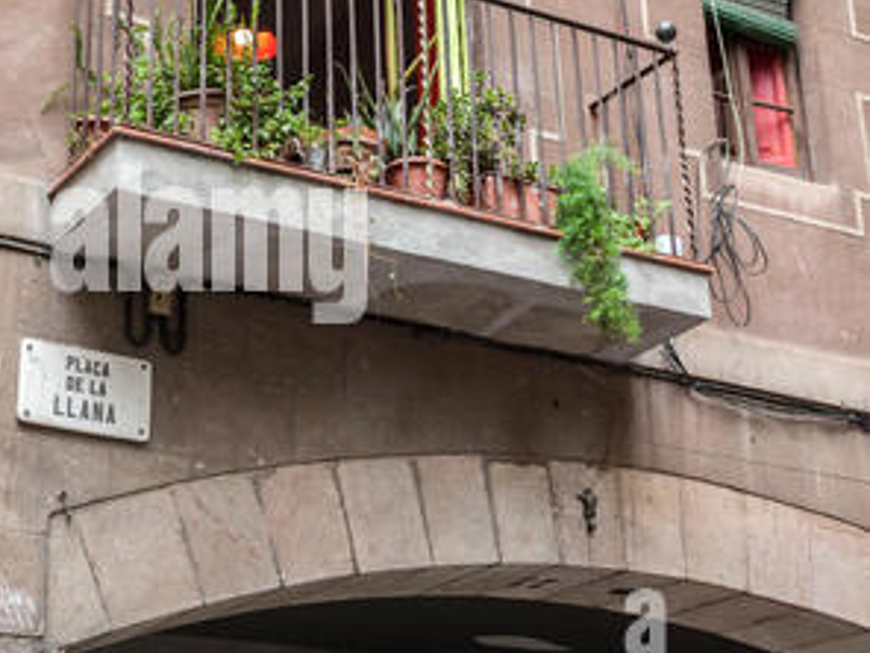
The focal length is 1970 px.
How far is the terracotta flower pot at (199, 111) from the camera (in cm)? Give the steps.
Edge pixels: (205, 88), (205, 141)
True span ≈ 18.4 cm
Span in pixels = 141 − 88 = 53 px
Depth = focal length × true span ÷ span in pixels = 1970 × 18.4 ÷ 53 = 683.9 cm
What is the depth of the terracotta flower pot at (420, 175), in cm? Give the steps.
Edge pixels: (385, 170), (448, 181)
True span ≈ 23.3 cm
Span in pixels = √((448 − 385)² + (181 − 170)²) = 64 px
Depth = focal length × true span ÷ span in pixels = 1970 × 23.3 ÷ 64 = 717.2 cm
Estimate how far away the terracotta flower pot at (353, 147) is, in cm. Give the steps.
Edge pixels: (355, 126), (355, 175)
True span ≈ 17.8 cm
Span in pixels = 175 − 126 = 49 px
Depth = focal length × true span ÷ span in pixels = 1970 × 17.8 ÷ 49 = 715.6 cm
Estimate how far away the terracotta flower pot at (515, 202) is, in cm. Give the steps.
Edge pixels: (478, 191), (554, 206)
True span ≈ 28.6 cm
Span in pixels = √((554 − 478)² + (206 − 191)²) = 77 px
Depth = focal length × true span ÷ span in pixels = 1970 × 28.6 ÷ 77 = 731.7 cm
